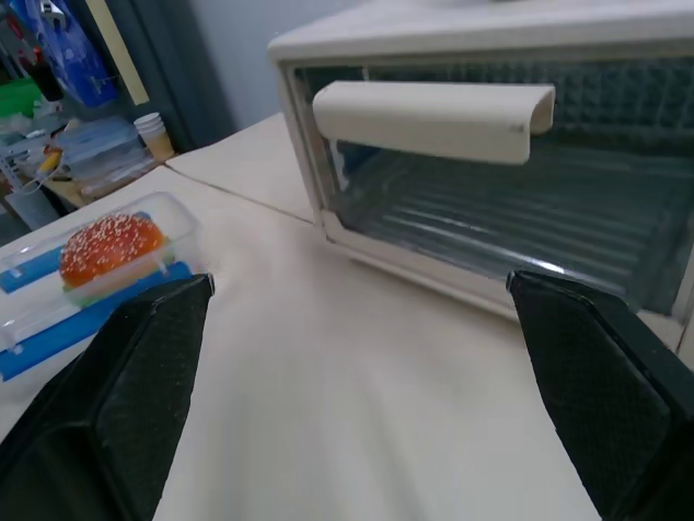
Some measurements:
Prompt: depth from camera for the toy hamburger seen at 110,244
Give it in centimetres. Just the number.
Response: 35.8

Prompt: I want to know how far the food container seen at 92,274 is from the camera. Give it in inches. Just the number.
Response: 13.5

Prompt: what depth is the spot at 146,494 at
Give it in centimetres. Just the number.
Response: 6.5

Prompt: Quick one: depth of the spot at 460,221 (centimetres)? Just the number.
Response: 33.7

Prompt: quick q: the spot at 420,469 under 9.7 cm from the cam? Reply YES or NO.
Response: NO

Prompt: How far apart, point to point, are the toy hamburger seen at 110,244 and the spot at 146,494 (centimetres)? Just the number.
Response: 34.1

